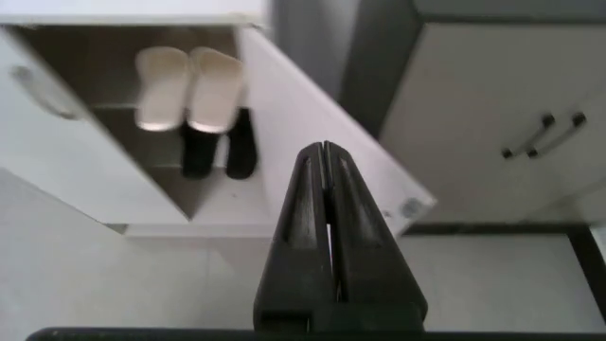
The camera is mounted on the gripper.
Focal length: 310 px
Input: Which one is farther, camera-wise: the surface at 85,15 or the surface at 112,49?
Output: the surface at 112,49
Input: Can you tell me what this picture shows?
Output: A dark gripper points toward an open white cabinet with pale and black footwear inside, next to a closed cabinet on a light floor.
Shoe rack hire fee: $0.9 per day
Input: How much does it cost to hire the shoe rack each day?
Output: Hiring the shoe rack costs $0.9 per day.
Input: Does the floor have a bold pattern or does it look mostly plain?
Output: Mostly plain
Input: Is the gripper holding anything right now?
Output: No, nothing
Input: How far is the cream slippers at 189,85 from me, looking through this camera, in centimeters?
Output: 55.7 centimetres
